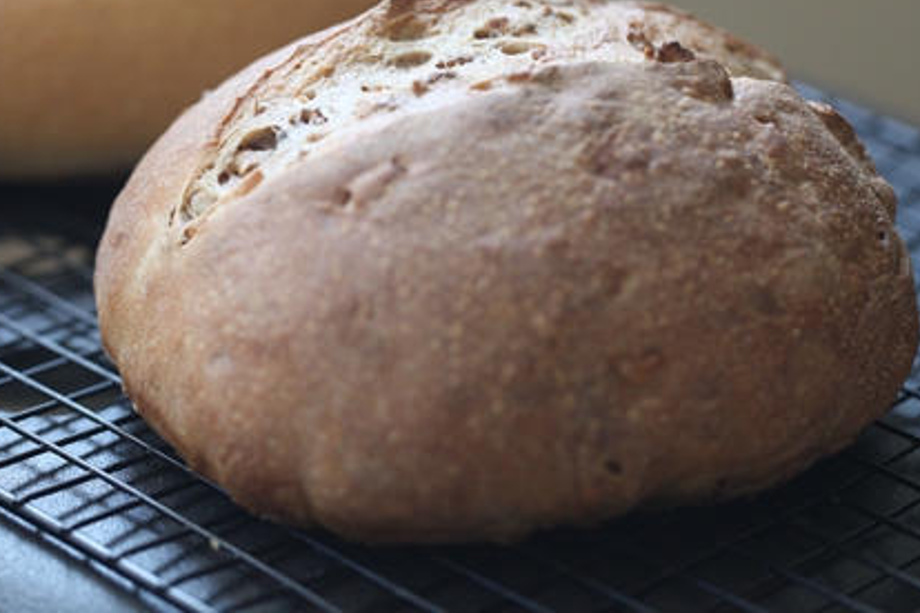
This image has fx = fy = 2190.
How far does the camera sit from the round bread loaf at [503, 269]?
17.1 inches.
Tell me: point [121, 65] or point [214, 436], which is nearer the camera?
Point [214, 436].
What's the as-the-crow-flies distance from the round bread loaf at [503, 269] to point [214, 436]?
2.7 inches.
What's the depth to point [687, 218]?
17.6 inches.
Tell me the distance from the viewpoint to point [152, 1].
24.5 inches.
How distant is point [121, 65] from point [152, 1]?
0.8 inches.
